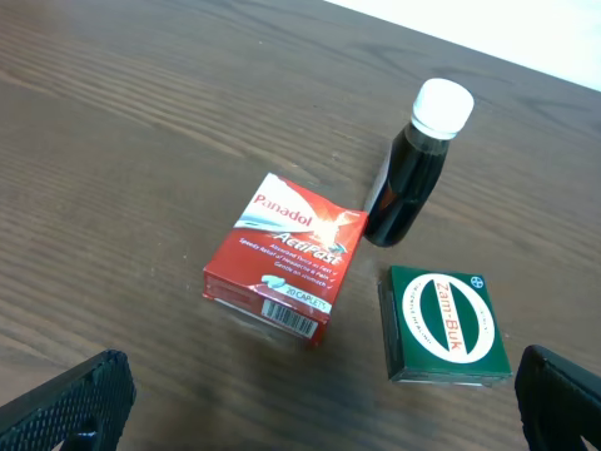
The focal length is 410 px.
When resizing the outline of the white cap at pixel <443, 102> to match the green Zam-Buk box at pixel <443, 346>, would a scale factor above 1 be an error? no
Should a planner that only sees the left half of the picture be able to grasp the white cap at pixel <443, 102>? no
